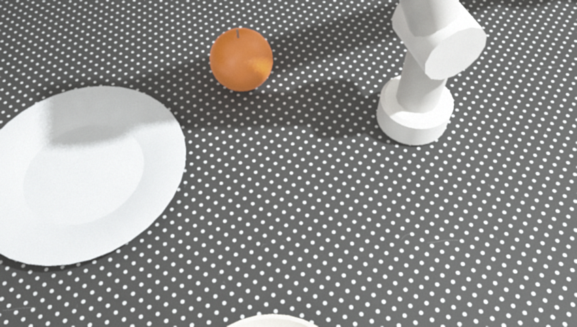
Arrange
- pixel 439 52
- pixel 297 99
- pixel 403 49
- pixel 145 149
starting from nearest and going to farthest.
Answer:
pixel 439 52
pixel 145 149
pixel 297 99
pixel 403 49

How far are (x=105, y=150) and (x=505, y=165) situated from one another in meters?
0.40

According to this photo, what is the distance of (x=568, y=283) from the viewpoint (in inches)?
15.94

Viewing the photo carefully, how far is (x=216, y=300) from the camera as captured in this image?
0.40 metres

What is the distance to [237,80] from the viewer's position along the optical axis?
0.49 m

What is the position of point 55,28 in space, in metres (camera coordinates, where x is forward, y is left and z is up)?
(0.598, 0.291, 0.169)

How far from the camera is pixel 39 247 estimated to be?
41.9cm

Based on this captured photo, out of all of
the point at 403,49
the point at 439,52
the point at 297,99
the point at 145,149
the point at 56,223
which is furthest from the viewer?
the point at 403,49

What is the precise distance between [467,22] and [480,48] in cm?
3.3

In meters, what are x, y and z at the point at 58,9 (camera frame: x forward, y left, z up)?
(0.619, 0.297, 0.199)

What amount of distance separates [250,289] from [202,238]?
0.218 feet

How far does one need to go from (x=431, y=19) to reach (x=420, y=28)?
0.01 metres

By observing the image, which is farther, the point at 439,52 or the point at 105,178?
the point at 105,178

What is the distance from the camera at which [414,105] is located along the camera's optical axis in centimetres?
45.8

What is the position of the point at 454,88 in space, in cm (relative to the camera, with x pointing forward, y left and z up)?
(52.8, -18.3, 8.2)

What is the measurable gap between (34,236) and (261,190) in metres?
0.21

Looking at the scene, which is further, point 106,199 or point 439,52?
point 106,199

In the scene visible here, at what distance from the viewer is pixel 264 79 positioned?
512mm

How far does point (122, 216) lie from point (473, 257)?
316mm

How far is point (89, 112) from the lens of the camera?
0.51 m

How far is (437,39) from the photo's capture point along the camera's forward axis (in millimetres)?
374

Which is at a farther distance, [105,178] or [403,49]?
[403,49]

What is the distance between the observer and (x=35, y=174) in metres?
0.47
